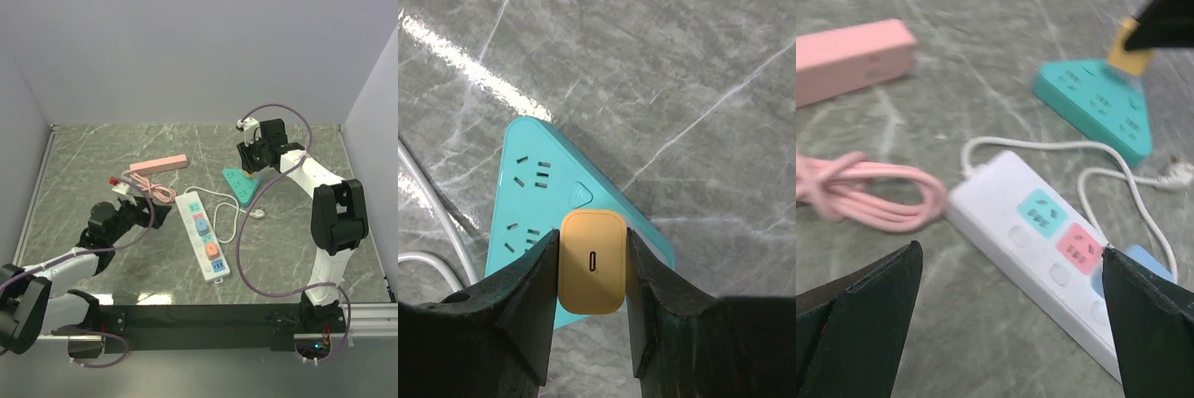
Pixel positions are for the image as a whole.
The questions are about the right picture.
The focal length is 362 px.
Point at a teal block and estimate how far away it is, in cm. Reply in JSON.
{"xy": [1100, 103], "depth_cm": 39.4}
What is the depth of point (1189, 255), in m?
0.384
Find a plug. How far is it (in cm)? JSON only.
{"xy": [1130, 62], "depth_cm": 37.8}
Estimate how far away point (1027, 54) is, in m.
0.440
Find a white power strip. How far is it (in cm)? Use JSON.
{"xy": [1046, 246], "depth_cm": 27.8}
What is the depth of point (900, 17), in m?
0.381
